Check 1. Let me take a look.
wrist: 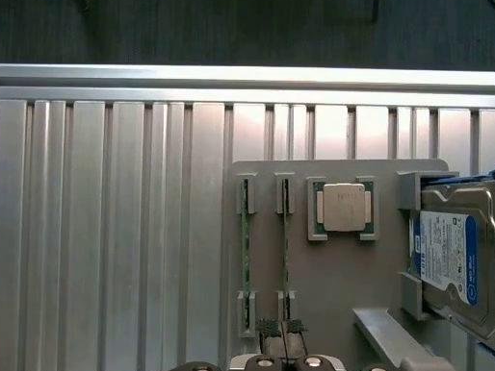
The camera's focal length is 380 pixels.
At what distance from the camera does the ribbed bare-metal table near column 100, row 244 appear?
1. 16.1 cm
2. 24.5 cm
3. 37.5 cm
3
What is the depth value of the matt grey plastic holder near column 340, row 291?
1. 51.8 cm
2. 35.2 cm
2
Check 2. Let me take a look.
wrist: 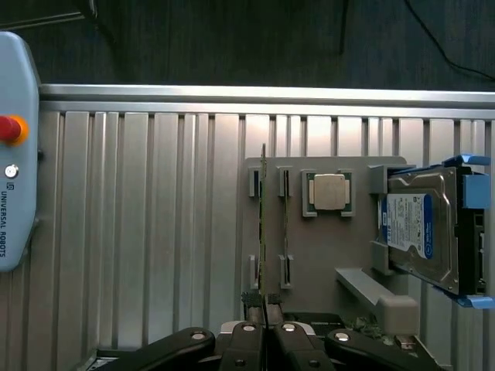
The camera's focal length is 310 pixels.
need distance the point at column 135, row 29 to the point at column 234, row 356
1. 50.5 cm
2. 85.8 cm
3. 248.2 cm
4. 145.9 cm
4
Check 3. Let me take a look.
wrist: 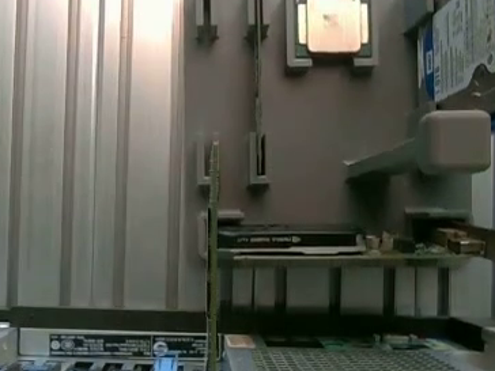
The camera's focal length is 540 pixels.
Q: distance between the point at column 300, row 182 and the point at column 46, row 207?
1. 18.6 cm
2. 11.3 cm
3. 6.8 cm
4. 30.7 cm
1
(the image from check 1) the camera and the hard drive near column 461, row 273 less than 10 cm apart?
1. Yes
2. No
2
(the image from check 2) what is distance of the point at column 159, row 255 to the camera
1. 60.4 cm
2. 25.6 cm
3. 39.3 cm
3
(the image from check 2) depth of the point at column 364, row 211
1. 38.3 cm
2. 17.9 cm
1
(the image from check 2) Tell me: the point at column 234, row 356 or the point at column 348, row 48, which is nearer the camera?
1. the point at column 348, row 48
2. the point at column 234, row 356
2
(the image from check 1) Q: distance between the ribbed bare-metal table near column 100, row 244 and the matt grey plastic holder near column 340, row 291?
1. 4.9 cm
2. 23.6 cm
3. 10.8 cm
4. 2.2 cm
2
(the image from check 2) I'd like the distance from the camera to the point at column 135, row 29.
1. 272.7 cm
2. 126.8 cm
2
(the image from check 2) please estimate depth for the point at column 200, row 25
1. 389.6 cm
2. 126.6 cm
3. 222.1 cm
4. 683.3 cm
2
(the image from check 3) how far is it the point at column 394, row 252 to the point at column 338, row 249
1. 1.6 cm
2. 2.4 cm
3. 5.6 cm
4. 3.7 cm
4
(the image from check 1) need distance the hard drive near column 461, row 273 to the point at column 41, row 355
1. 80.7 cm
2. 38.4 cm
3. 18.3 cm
2
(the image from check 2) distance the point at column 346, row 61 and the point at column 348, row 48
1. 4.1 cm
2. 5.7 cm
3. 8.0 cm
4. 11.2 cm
2
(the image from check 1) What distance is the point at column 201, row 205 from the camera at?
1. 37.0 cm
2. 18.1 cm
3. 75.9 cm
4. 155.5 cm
1
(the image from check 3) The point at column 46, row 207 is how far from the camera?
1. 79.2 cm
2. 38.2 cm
2
